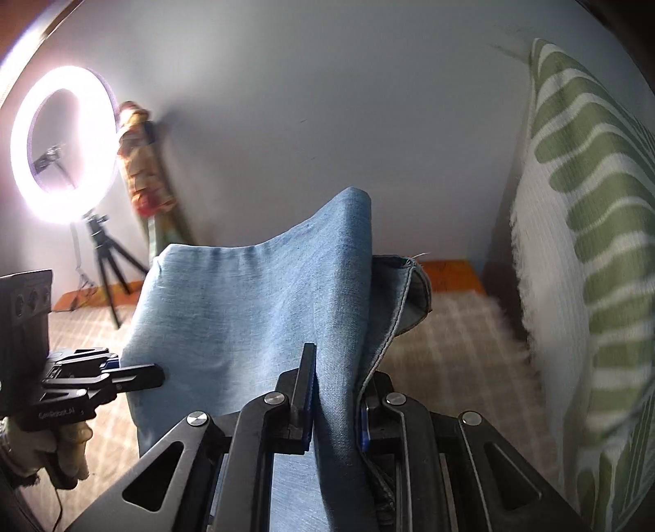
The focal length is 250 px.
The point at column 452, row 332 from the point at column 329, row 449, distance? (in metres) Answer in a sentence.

The segment joining the point at column 452, row 332 and the point at column 329, row 449 has a length of 0.260 m.

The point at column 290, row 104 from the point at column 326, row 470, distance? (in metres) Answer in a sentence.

The segment joining the point at column 290, row 104 and the point at column 326, row 470 has a length of 0.323 m.

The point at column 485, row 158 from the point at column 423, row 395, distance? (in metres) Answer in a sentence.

The segment joining the point at column 485, row 158 and the point at column 423, row 395 has a length of 0.312 m.

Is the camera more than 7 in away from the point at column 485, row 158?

Yep

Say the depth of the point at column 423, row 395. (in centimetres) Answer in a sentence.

From the lens, the point at column 423, row 395 is about 23.1 cm away.

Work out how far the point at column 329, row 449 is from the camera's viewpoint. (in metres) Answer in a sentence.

From the lens, the point at column 329, row 449 is about 0.073 m away.

